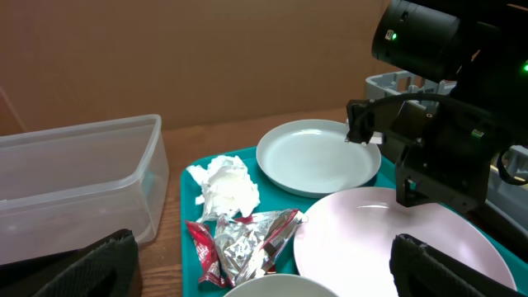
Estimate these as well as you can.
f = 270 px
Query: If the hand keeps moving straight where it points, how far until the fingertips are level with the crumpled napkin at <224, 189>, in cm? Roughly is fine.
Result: 20 cm.
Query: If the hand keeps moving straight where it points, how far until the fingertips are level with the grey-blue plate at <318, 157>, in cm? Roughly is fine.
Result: 32 cm.
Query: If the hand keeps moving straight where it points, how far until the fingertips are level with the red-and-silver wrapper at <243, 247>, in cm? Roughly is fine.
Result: 13 cm.
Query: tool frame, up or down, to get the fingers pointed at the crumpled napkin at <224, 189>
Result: Down.
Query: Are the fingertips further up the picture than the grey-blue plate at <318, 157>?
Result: No.
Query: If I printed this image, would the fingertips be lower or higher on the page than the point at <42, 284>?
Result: Higher.
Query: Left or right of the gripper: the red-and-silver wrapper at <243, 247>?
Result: Left.
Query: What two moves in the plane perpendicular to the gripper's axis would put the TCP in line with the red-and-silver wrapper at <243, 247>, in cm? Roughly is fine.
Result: Left 2 cm, down 13 cm.
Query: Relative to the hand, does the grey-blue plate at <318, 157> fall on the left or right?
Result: Right.
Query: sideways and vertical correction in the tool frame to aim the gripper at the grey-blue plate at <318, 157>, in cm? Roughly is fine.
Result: Right 9 cm, down 13 cm.
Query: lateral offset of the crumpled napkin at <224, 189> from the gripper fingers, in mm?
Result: Left 50 mm.
